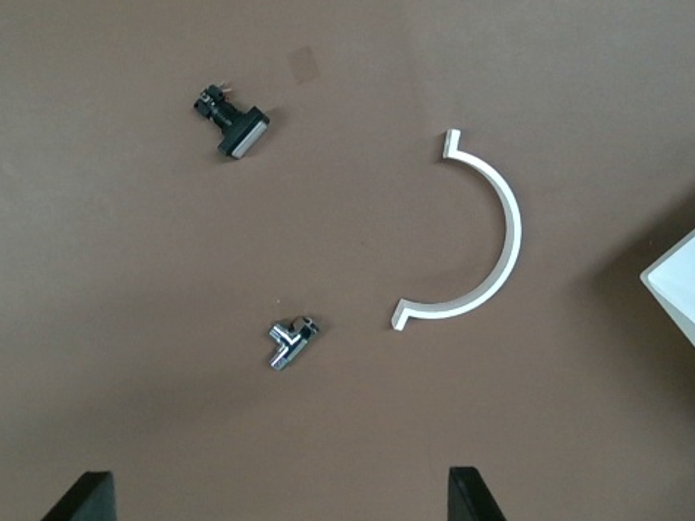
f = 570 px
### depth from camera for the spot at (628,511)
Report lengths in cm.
60.3 cm.

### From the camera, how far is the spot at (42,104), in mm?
509 mm.

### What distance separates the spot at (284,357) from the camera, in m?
0.546 m.

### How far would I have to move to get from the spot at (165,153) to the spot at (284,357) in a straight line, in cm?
22.4 cm.

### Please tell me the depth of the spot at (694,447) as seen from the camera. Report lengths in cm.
59.4 cm.

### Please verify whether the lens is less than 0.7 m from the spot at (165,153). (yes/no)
Yes.

